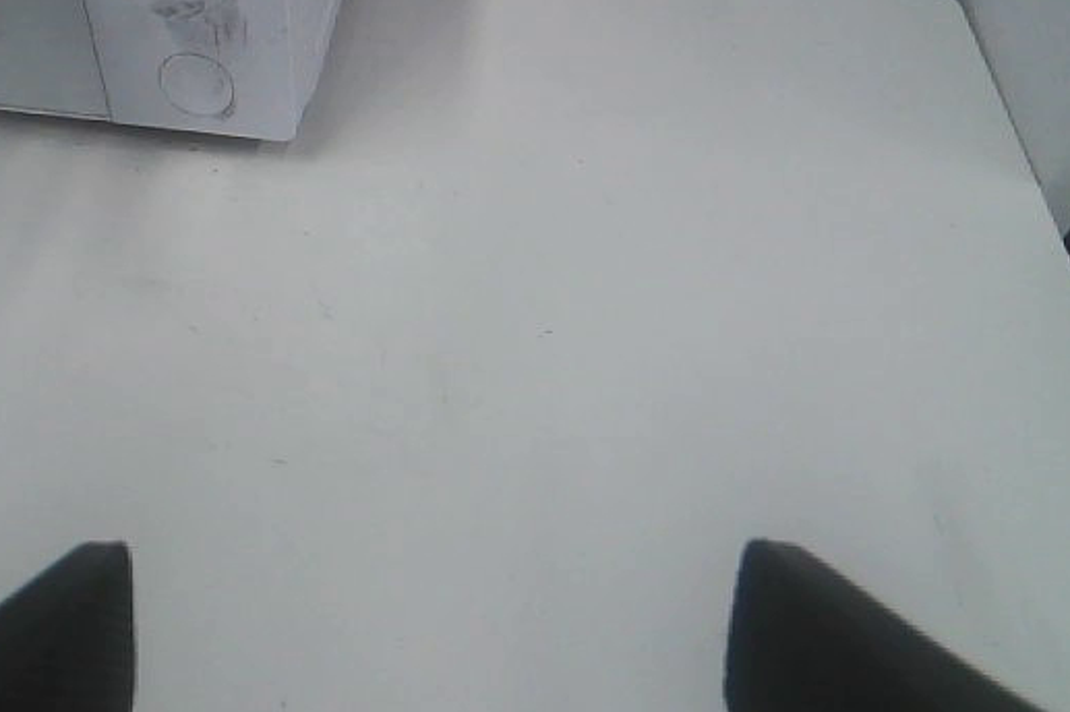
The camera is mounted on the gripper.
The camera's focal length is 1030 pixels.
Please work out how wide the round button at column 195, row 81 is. 34 mm
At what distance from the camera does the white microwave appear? 446 mm
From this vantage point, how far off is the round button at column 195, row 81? 494 mm
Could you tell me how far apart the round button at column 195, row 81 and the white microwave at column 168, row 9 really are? 51 mm
